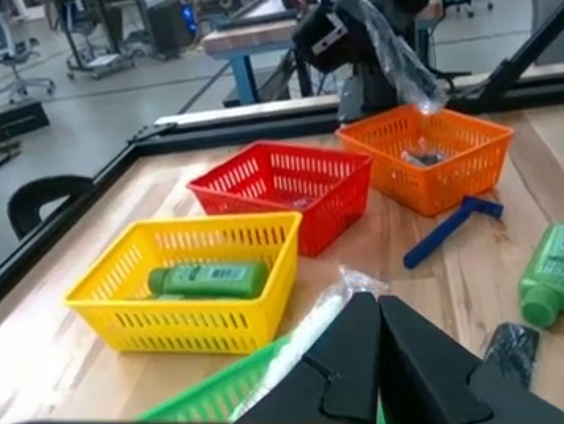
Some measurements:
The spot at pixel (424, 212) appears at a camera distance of 46.7 centimeters.
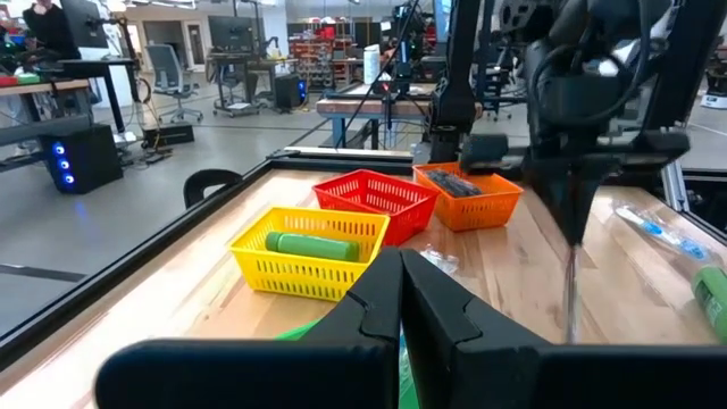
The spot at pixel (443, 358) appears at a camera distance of 6.4 centimeters.
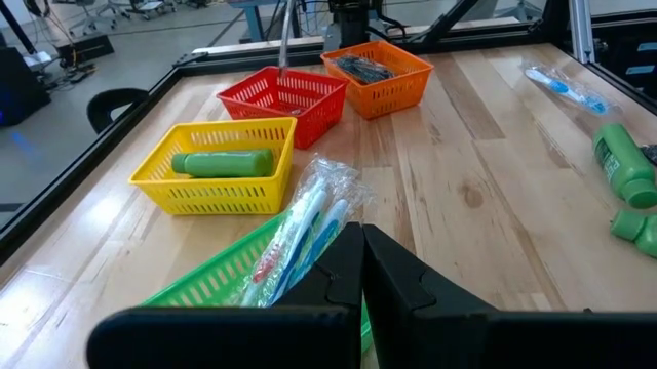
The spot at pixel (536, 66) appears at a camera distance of 53.9 centimeters.
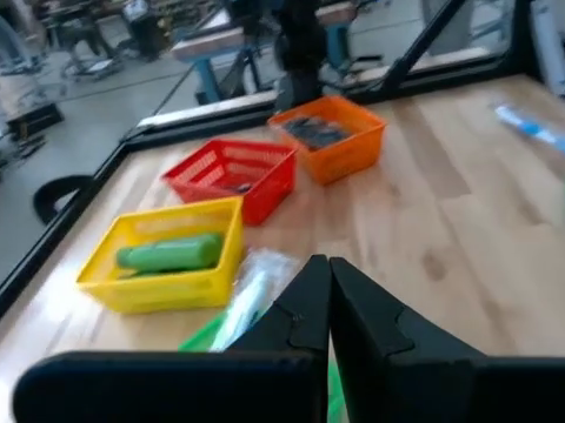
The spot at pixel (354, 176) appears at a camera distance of 49.9 centimeters.
